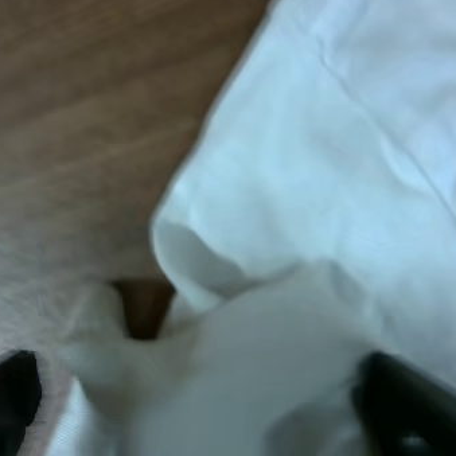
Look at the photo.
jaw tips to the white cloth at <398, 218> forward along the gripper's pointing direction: 0.7 inches.
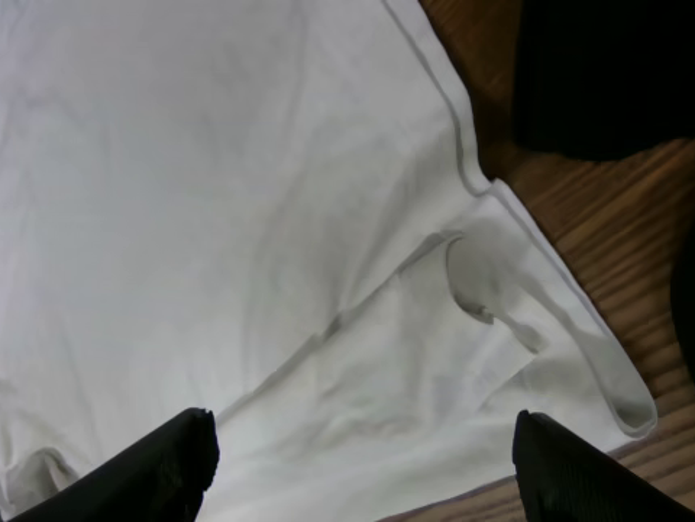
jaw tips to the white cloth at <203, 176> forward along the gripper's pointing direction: 5.8 inches.
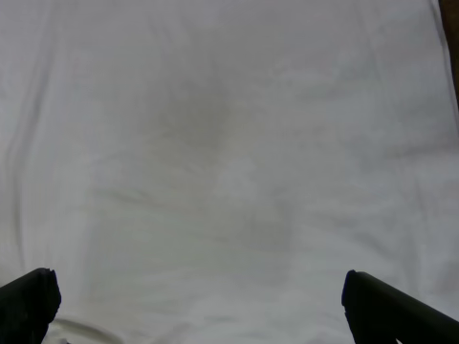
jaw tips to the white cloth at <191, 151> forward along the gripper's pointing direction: 5.4 inches.
